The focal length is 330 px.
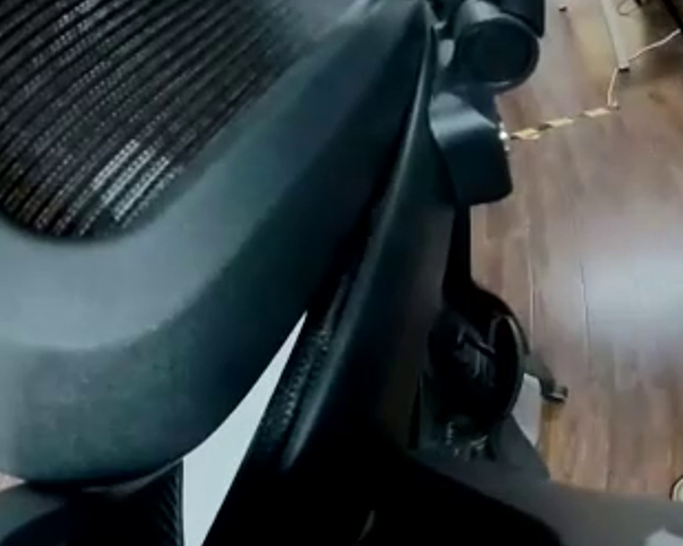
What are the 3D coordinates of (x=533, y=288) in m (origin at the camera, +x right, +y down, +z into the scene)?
(0.648, 0.047, 1.081)

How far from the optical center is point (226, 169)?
76 millimetres

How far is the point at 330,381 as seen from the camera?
85 millimetres

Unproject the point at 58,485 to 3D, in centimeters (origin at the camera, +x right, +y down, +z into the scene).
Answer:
(-6.1, 4.8, 4.9)

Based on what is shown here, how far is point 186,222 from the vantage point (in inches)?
2.73

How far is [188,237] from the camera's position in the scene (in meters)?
0.069

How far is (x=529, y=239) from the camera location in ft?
3.937

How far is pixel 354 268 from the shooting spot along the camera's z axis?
0.100m

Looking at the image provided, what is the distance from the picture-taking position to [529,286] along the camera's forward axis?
1097 mm

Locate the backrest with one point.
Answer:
[56, 14]

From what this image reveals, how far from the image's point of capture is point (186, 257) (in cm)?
6.8
